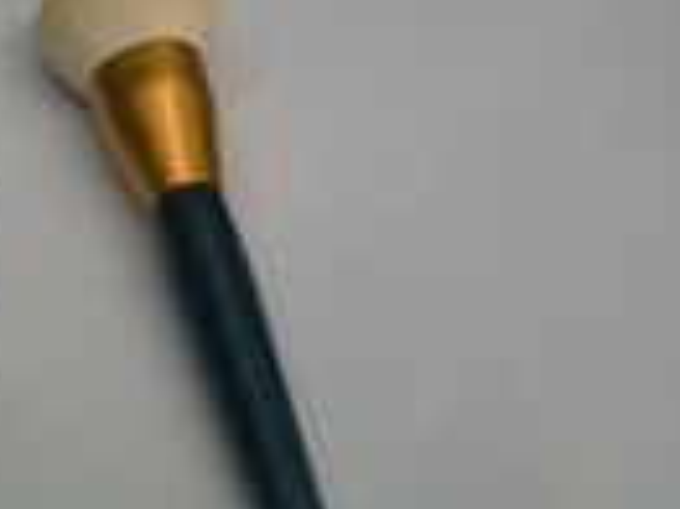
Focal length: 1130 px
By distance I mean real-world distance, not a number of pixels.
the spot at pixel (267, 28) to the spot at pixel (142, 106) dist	8.1 centimeters.
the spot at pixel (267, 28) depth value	32.8 centimeters.
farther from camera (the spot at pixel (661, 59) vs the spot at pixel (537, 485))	The spot at pixel (661, 59).
